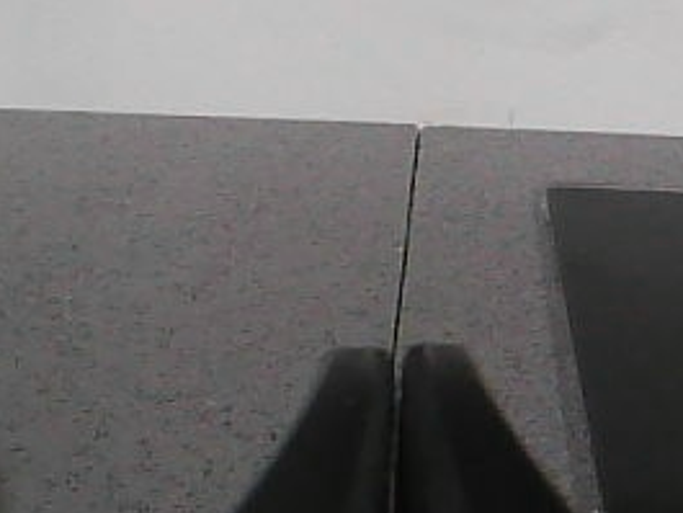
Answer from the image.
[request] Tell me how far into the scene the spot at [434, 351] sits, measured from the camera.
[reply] Approximately 11.7cm.
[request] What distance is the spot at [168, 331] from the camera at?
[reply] The camera is 43.4cm from the spot at [168, 331].
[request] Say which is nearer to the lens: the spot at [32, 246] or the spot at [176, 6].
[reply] I'd say the spot at [32, 246].
